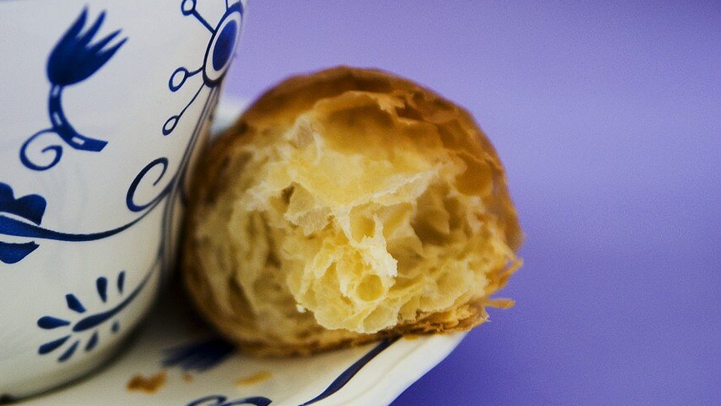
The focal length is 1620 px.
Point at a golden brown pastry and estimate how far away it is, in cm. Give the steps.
Pixel: (347, 216)
Edges: (182, 246), (504, 191)
Size in pixels = sqrt((504 - 182)**2 + (246 - 191)**2) = 327 px
Real size ~ 5.6 cm
Distance from the camera = focal length * real size / size in pixels = 1620 * 5.6 / 327 = 27.7 cm
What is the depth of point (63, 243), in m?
0.264
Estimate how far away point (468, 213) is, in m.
0.274
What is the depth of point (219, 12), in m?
0.261
